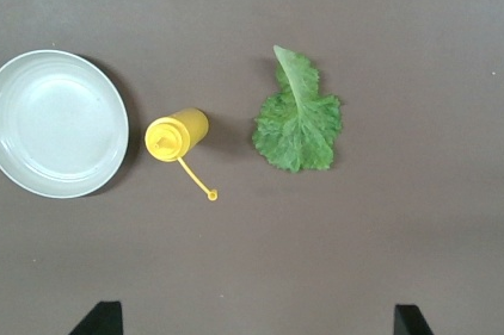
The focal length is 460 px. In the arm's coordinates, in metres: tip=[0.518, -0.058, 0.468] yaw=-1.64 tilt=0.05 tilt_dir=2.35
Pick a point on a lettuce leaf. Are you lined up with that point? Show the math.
Lettuce leaf: at (297, 118)
Spot straight below the gripper: (293, 139)
Error right in the picture ≈ 0.006 m
Error up in the picture ≈ 0.028 m
Picture right, in the arm's axes = (cos(yaw), sin(yaw)) = (cos(-1.64), sin(-1.64)) = (-0.069, -0.998)
Picture up, in the arm's axes = (-sin(yaw), cos(yaw)) = (0.998, -0.069)
Move = error right × picture right + error up × picture up = 0.006 × (-0.069, -0.998) + 0.028 × (0.998, -0.069) = (0.028, -0.008) m
Target = tip + move = (0.518, -0.058) + (0.028, -0.008) = (0.546, -0.066) m
Distance to move = √(0.028² + (-0.008)²) = 0.029 m
Lined up (within 0.02 m)? 0.029 ≥ 0.02, so no
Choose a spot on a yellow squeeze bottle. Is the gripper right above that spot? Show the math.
Yellow squeeze bottle: at (176, 136)
Spot straight below the gripper: (293, 139)
Error right in the picture ≈ -0.119 m
Error up in the picture ≈ 0.023 m
Picture right, in the arm's axes = (cos(yaw), sin(yaw)) = (cos(-1.64), sin(-1.64)) = (-0.069, -0.998)
Picture up, in the arm's axes = (-sin(yaw), cos(yaw)) = (0.998, -0.069)
Move = error right × picture right + error up × picture up = -0.119 × (-0.069, -0.998) + 0.023 × (0.998, -0.069) = (0.031, 0.117) m
Target = tip + move = (0.518, -0.058) + (0.031, 0.117) = (0.549, 0.059) m
Distance to move = √(0.031² + 0.117²) = 0.121 m
Lined up (within 0.02 m)? 0.121 ≥ 0.02, so no
